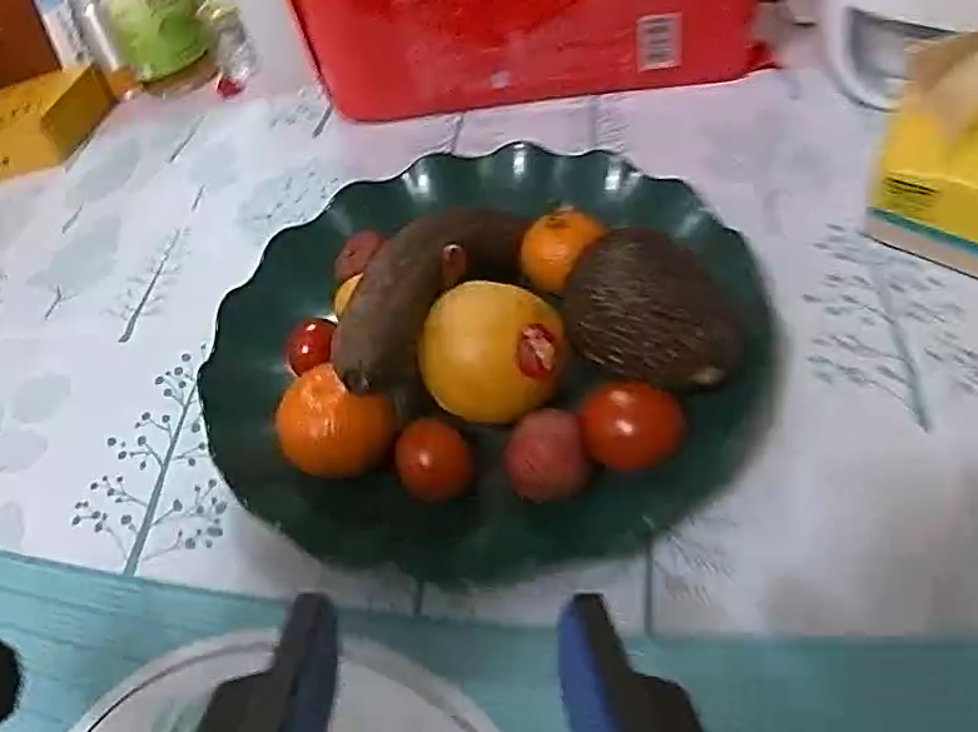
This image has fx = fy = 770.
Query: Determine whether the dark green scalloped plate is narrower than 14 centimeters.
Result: No
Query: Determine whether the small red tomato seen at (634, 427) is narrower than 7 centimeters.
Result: Yes
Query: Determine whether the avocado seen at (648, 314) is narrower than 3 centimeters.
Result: No
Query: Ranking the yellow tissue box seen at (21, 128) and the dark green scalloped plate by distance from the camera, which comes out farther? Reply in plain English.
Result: My answer is the yellow tissue box.
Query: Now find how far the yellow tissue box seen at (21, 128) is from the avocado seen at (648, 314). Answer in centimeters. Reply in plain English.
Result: Around 54.2 centimeters.
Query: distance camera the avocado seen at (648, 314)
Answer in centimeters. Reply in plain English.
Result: 26.0 centimeters from the camera.
